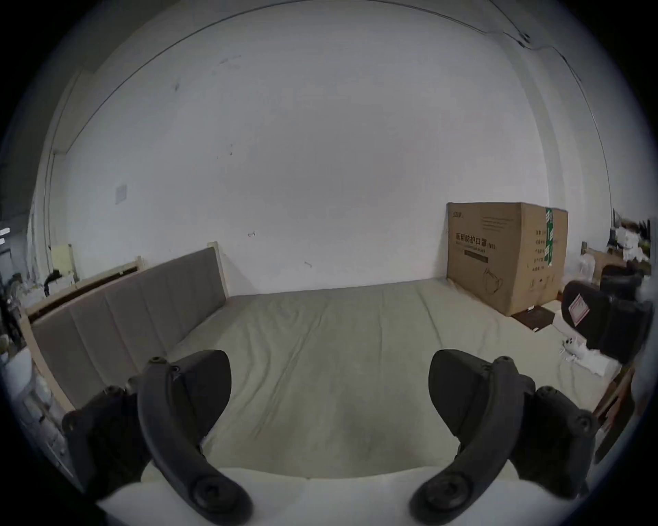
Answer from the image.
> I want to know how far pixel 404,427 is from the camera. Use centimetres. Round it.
Approx. 31 centimetres
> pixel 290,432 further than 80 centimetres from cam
No
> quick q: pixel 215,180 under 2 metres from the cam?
Yes
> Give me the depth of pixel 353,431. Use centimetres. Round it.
Approx. 32 centimetres
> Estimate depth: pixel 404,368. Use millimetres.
Approx. 495 millimetres
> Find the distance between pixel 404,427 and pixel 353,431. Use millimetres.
Approx. 112 millimetres
